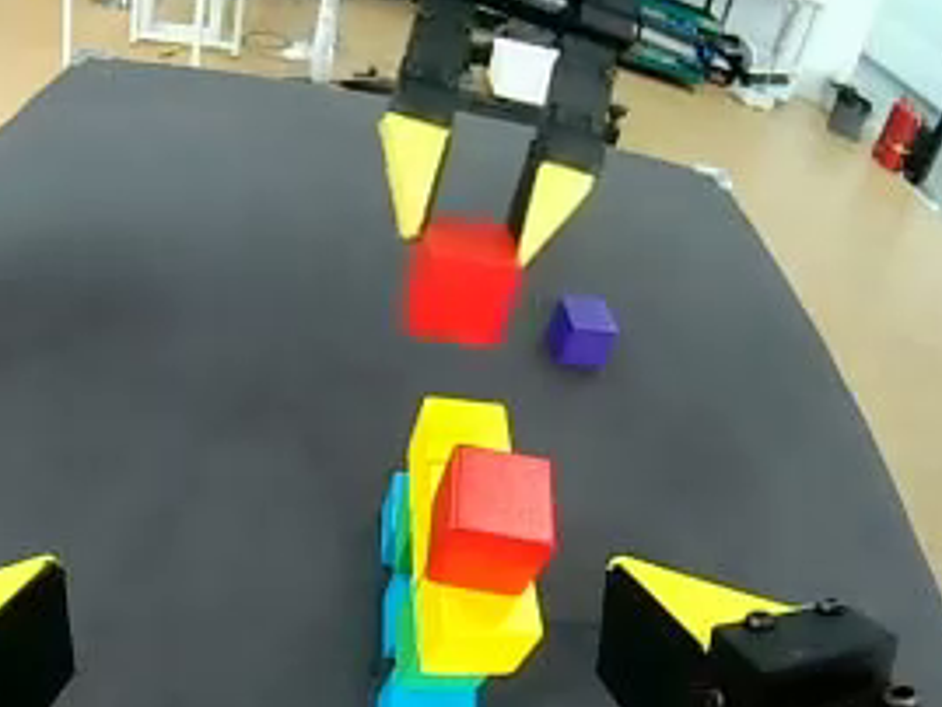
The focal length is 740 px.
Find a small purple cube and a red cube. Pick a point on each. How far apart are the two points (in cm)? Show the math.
Small purple cube: pixel (586, 334), depth ≈ 42.0 cm
Red cube: pixel (492, 544), depth ≈ 18.9 cm
Offset across the image ≈ 10.7 cm
Depth offset = 42.0 - 18.9 = 23.1 cm
Straight-line distance = √(offset across the image² + depth offset²) = √(10.7² + 23.1²) = 25.5 cm
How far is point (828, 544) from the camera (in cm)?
34.1
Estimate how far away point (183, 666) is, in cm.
25.2
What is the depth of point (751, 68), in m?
3.761
